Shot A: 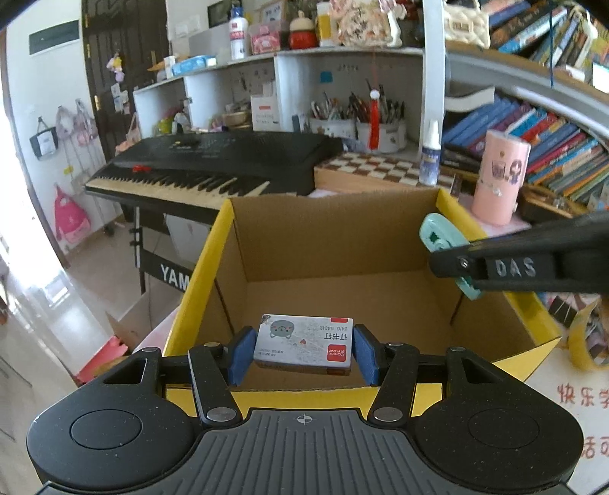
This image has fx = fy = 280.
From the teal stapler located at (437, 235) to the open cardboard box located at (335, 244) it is 15.0cm.
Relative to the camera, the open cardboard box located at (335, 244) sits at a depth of 32.2cm.
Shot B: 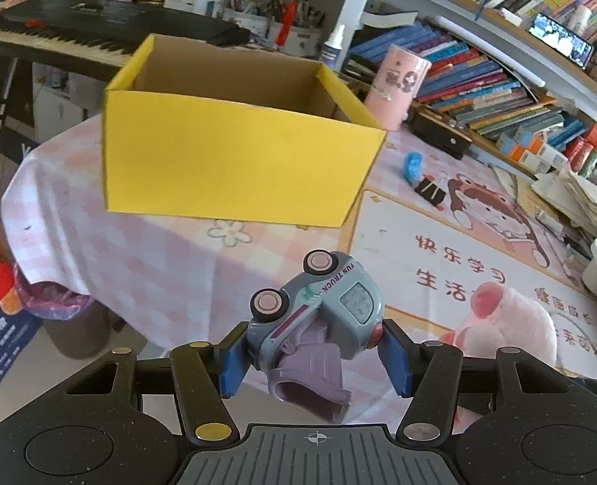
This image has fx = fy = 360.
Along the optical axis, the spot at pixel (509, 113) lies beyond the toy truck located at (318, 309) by 59.4cm.
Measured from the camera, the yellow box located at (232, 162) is 28.7cm away.
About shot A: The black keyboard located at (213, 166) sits 64.9cm from the camera.
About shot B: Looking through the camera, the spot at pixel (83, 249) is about 37.3cm away.
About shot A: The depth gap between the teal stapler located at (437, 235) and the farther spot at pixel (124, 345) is 70.0cm.
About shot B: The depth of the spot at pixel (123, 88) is 25.4cm.
